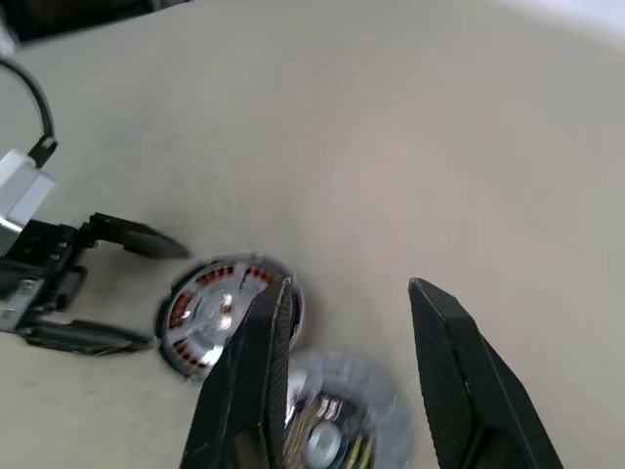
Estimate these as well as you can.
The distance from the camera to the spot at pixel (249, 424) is 0.059 metres.
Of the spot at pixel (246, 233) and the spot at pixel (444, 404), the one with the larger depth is the spot at pixel (246, 233).
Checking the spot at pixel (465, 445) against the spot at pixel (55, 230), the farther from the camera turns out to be the spot at pixel (55, 230).
